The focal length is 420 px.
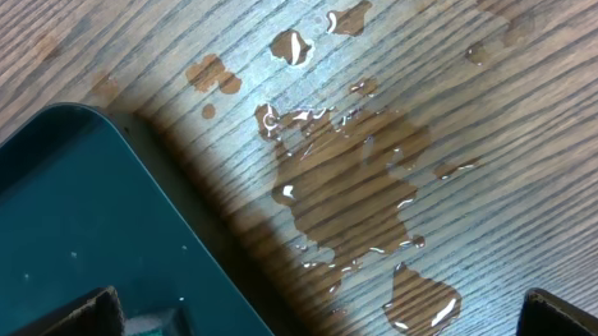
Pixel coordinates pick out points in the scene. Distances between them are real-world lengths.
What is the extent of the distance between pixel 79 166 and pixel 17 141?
0.034 m

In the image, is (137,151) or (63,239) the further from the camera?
(63,239)

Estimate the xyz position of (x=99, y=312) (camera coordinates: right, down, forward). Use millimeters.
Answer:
(-42, 30, 89)

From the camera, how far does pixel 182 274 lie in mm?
221

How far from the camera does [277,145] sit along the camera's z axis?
0.670ft

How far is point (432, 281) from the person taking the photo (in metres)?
0.209

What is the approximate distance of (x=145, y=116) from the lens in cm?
21.0

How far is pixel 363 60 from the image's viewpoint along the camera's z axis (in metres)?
0.190

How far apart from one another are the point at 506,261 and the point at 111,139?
8.10 inches

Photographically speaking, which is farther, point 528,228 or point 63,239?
point 63,239

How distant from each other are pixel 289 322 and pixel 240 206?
2.56 inches

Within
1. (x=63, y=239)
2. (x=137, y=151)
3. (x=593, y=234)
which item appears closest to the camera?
(x=137, y=151)

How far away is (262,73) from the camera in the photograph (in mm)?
197

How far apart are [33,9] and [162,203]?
0.373 feet

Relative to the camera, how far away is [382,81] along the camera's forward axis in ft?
0.626

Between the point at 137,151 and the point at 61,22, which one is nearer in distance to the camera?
the point at 137,151

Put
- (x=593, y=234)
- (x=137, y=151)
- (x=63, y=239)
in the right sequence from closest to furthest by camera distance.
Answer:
(x=137, y=151) < (x=593, y=234) < (x=63, y=239)

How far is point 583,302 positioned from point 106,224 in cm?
24.7

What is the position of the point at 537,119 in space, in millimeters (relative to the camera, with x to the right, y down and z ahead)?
(110, -22, 185)

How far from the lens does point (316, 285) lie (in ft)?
0.715

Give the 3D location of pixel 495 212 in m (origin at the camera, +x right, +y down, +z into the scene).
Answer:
(0.095, 0.022, 0.197)

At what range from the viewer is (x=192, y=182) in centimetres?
21.5
